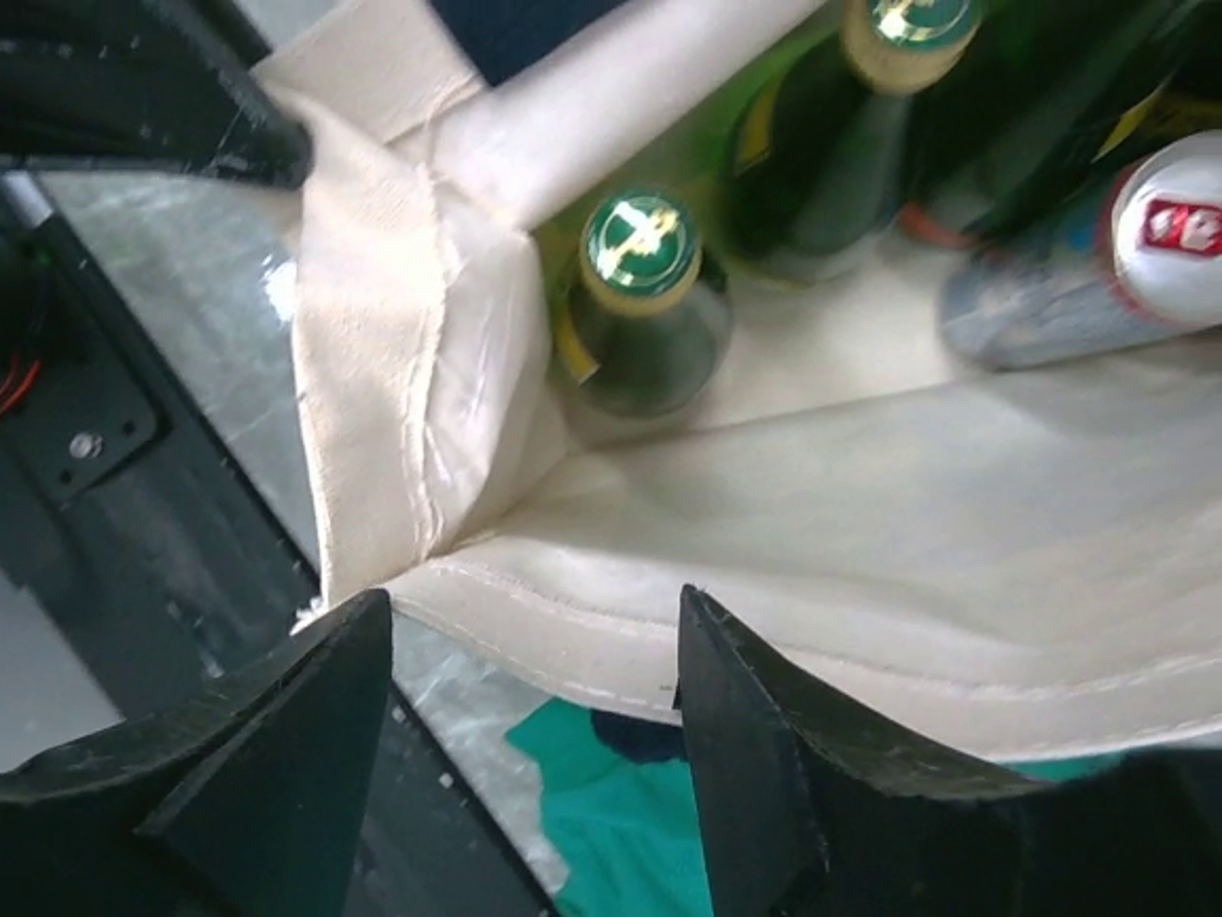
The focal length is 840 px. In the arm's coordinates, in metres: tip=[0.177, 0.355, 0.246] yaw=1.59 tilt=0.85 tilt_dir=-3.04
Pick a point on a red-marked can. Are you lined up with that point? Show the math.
Red-marked can: at (1117, 274)
Spot straight below the gripper: (540, 596)
Error right in the image ≈ 0.152 m
Error up in the image ≈ 0.080 m
Image right, in the arm's axes = (cos(yaw), sin(yaw)) = (cos(1.59), sin(1.59)) = (-0.019, 1.000)
Image up, in the arm's axes = (-sin(yaw), cos(yaw)) = (-1.000, -0.019)
Move = error right × image right + error up × image up = 0.152 × (-0.019, 1.000) + 0.080 × (-1.000, -0.019) = (-0.083, 0.150) m
Target = tip + move = (0.177, 0.355) + (-0.083, 0.150) = (0.094, 0.505) m
Length of the move = √((-0.083)² + 0.150²) = 0.171 m
Lined up (within 0.02 m)? 0.171 ≥ 0.02, so no
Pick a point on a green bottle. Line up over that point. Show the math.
Green bottle: at (1059, 79)
Spot straight below the gripper: (540, 596)
Error right in the image ≈ 0.138 m
Error up in the image ≈ 0.137 m
Image right, in the arm's axes = (cos(yaw), sin(yaw)) = (cos(1.59), sin(1.59)) = (-0.019, 1.000)
Image up, in the arm's axes = (-sin(yaw), cos(yaw)) = (-1.000, -0.019)
Move = error right × image right + error up × image up = 0.138 × (-0.019, 1.000) + 0.137 × (-1.000, -0.019) = (-0.140, 0.135) m
Target = tip + move = (0.177, 0.355) + (-0.140, 0.135) = (0.037, 0.490) m
Length of the move = √((-0.140)² + 0.135²) = 0.194 m
Lined up before moving (within 0.02 m)? 0.194 ≥ 0.02, so no
